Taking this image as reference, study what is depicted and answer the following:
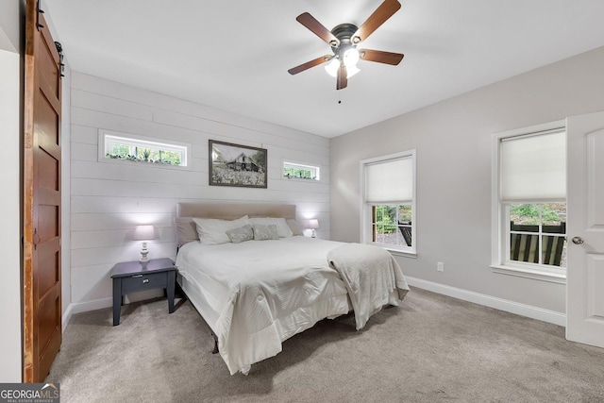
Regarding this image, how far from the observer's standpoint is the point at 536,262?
2850 millimetres

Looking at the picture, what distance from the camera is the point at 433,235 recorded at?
3.57m

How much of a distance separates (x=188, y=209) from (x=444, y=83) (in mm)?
3752

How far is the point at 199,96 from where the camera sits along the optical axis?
3457 mm

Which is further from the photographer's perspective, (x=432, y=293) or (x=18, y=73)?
(x=432, y=293)

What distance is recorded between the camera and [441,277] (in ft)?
11.4

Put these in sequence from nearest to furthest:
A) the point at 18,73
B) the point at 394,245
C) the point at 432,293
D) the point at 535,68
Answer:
1. the point at 18,73
2. the point at 535,68
3. the point at 432,293
4. the point at 394,245

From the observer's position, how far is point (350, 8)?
1.90 meters

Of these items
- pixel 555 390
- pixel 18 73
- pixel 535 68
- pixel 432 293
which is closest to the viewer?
pixel 18 73

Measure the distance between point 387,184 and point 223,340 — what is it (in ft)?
11.7

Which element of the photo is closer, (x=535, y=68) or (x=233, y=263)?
(x=233, y=263)

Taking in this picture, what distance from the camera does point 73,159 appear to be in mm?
2785

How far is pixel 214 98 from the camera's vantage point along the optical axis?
352cm

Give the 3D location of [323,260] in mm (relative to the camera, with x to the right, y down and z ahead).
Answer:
(202, 558, 2336)

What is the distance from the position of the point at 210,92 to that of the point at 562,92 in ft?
13.2

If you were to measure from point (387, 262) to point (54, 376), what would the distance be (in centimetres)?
293

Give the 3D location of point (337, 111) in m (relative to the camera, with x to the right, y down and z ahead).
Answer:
(0.57, -1.44, 3.94)

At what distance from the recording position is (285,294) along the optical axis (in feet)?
6.22

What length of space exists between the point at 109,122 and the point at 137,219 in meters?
1.23

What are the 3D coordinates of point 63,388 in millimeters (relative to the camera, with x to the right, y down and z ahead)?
(-1549, 1215, 1593)

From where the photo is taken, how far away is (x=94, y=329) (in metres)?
2.37

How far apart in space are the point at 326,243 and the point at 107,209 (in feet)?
8.95

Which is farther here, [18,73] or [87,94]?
[87,94]
